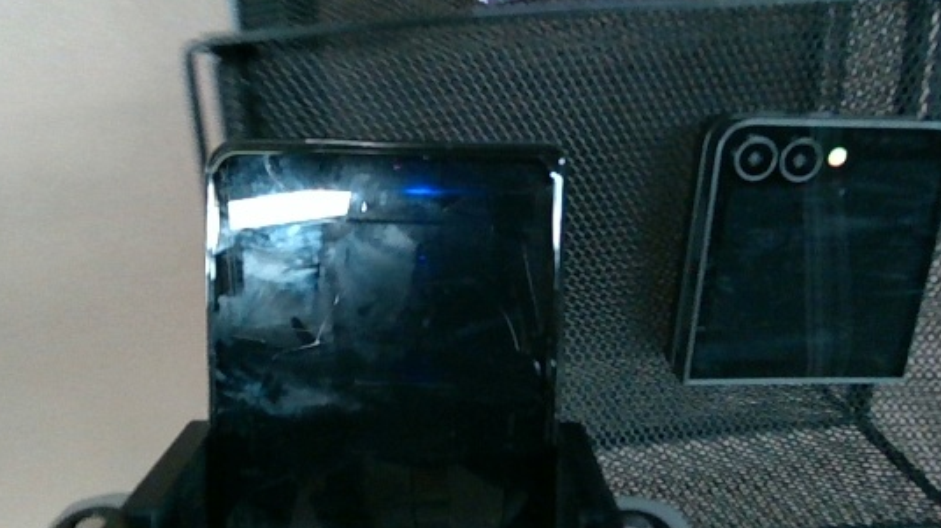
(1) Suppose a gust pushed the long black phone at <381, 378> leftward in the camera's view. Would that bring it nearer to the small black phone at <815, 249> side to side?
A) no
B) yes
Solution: A)
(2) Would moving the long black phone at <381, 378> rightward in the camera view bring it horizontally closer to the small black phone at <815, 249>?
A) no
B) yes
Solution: B)
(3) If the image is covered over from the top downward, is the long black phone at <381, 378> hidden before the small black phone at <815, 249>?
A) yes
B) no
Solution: B)
